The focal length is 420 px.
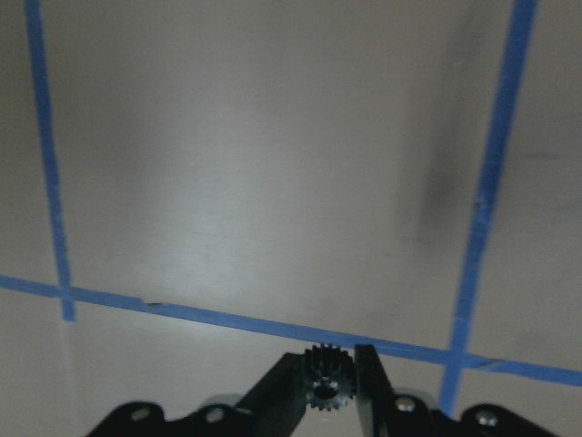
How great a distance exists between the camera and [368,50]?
20.1 centimetres

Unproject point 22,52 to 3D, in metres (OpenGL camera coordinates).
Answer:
(-0.150, 0.092, -0.232)

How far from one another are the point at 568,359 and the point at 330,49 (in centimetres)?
20.9

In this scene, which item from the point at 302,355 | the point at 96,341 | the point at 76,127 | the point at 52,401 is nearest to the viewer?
the point at 302,355

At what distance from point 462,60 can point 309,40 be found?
7.2 cm

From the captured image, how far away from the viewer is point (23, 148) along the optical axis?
0.25 metres

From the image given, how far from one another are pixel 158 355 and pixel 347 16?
233mm

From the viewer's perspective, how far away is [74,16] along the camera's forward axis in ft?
0.72

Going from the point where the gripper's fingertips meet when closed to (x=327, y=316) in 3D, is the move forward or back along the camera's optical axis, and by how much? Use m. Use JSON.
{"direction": "forward", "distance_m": 0.089}

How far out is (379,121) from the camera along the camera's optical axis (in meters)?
0.21

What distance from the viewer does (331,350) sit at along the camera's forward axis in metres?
0.15

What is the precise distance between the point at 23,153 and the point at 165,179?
0.298 ft

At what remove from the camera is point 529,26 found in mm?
186

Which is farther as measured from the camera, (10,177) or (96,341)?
(96,341)

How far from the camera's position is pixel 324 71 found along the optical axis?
208 millimetres

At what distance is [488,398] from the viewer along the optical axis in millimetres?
247

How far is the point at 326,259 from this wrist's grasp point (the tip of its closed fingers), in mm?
86

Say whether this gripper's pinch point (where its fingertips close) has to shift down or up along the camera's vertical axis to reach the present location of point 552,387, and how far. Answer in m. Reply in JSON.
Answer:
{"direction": "down", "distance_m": 0.038}

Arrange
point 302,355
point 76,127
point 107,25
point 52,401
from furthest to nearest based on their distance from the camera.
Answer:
1. point 52,401
2. point 76,127
3. point 107,25
4. point 302,355

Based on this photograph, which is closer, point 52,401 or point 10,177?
point 10,177

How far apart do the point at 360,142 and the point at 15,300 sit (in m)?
0.26

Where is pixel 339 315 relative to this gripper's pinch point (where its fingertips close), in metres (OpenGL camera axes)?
(0.016, 0.001, -0.088)

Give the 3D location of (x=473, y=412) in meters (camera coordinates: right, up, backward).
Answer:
(0.045, -0.049, -0.106)

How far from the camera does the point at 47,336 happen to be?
11.56 inches

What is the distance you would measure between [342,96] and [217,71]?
65mm

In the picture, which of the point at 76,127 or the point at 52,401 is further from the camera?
the point at 52,401

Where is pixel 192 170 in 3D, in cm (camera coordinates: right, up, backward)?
(-5.6, 2.7, -23.6)
